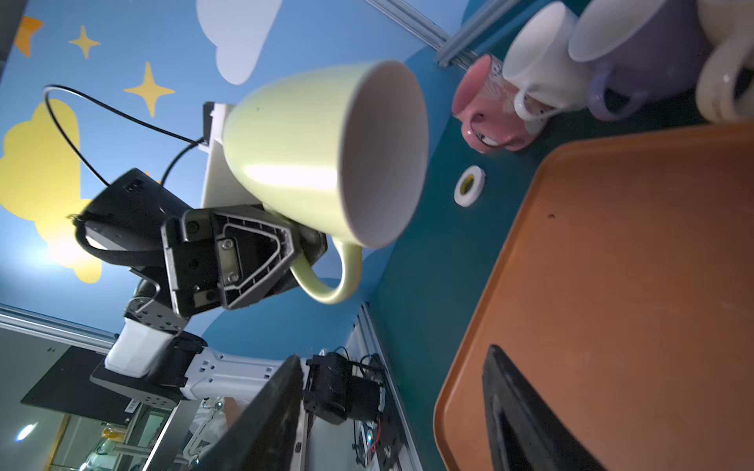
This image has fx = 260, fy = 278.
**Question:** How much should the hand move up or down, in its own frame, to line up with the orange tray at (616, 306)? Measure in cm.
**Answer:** Go 6.7cm down.

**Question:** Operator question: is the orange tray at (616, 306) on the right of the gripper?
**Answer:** Yes

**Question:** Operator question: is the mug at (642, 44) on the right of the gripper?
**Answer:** Yes

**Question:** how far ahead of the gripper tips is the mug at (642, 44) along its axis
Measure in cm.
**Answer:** Something like 19.5cm.

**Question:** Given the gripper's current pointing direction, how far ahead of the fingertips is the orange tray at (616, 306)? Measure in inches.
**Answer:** Still 4.0in.

